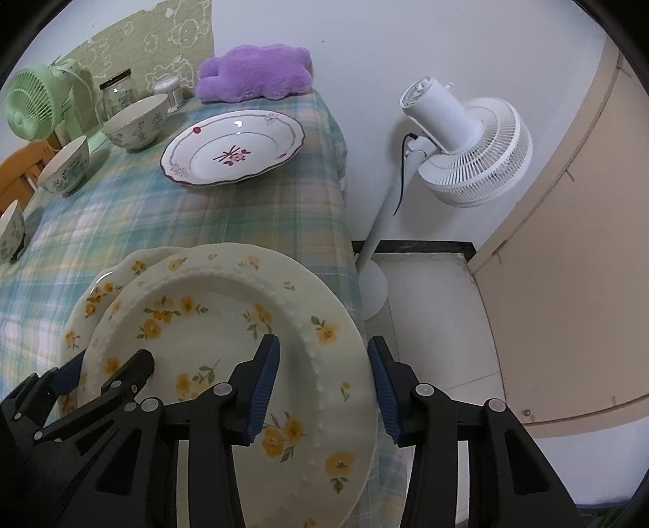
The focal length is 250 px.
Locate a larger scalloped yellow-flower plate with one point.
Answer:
[93,301]

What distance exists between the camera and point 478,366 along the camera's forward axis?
88.5 centimetres

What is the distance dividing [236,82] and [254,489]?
1.755 ft

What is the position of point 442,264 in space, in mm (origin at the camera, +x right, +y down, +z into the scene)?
(581, -68, 1110)

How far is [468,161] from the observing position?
36.8 centimetres

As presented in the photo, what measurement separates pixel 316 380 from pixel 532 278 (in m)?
1.008

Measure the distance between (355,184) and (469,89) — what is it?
0.457 meters

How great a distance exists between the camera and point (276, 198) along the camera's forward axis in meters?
0.245

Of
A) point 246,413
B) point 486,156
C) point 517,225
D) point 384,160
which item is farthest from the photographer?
point 517,225

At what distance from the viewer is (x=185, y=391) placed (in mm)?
128

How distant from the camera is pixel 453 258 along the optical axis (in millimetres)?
1131

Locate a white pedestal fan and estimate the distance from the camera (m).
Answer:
[467, 142], 0.367 m

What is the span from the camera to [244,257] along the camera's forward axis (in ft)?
0.465

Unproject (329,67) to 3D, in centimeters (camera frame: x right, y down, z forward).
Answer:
(1.5, -45.6, 39.8)

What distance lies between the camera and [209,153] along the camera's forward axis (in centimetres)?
27.3

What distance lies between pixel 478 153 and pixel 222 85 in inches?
19.09

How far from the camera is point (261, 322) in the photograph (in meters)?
0.135

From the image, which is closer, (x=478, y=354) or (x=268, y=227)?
(x=268, y=227)

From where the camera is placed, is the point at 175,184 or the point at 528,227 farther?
the point at 528,227
